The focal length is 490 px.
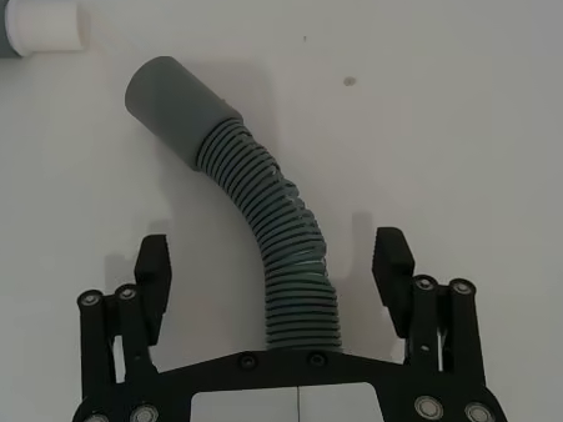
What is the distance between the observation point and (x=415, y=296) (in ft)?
0.493

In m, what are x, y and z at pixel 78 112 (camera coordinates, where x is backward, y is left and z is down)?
(-0.177, 0.076, -0.036)

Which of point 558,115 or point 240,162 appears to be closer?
point 240,162

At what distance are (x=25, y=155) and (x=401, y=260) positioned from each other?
135mm

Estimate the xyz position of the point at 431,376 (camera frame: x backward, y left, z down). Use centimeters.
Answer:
(-11.3, -3.4, 3.7)

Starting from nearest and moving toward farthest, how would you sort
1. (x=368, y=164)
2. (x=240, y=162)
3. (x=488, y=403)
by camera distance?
(x=488, y=403), (x=240, y=162), (x=368, y=164)

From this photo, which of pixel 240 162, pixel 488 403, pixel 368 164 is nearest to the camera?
pixel 488 403

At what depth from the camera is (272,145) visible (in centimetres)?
17.6

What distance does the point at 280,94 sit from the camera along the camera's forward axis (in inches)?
7.23

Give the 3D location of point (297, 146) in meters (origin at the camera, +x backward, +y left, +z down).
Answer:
(-0.177, -0.006, -0.023)

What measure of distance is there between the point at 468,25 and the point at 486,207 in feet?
0.256

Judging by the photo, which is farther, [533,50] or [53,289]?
[533,50]

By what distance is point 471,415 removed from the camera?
106 millimetres

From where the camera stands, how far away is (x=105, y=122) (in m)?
0.176

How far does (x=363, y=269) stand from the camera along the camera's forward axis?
0.164 metres

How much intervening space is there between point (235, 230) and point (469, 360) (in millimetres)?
80

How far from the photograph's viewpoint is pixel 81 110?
0.582ft

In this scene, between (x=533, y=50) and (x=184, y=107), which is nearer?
(x=184, y=107)

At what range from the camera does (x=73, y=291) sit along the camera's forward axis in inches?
6.15

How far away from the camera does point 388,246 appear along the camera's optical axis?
16.3 cm

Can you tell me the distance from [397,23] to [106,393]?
0.170 m

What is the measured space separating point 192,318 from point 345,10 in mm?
134

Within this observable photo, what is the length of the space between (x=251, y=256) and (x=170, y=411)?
6.7cm
